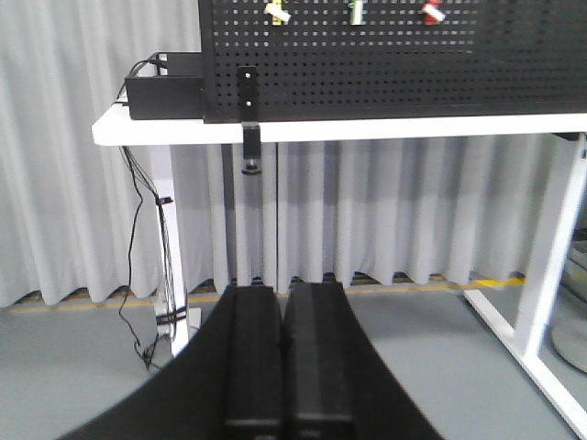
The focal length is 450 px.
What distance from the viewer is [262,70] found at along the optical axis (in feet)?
2.452

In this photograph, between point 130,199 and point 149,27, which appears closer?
point 149,27

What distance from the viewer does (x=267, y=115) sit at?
2.554 ft

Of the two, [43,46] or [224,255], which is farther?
[224,255]

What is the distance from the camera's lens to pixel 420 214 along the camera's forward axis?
1.687 metres

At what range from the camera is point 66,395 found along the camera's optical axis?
1290mm

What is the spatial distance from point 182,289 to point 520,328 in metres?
1.055

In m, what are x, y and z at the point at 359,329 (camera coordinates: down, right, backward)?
(0.027, 0.016, -0.095)

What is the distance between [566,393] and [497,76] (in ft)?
3.302

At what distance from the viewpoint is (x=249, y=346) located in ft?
0.302

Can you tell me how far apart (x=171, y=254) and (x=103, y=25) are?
29.03 inches

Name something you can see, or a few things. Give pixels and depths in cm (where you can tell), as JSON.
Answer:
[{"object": "yellow switch", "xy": [277, 12]}, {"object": "red switch", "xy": [431, 14], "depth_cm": 73.0}]

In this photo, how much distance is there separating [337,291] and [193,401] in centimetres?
4.8

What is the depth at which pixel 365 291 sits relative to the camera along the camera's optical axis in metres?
1.775

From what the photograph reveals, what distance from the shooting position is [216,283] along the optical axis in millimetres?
1686

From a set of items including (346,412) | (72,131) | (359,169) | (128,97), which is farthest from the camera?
(359,169)

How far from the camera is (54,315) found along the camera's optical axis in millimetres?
1625

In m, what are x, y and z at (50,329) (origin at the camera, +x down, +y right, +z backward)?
(0.437, -0.792, -1.554)
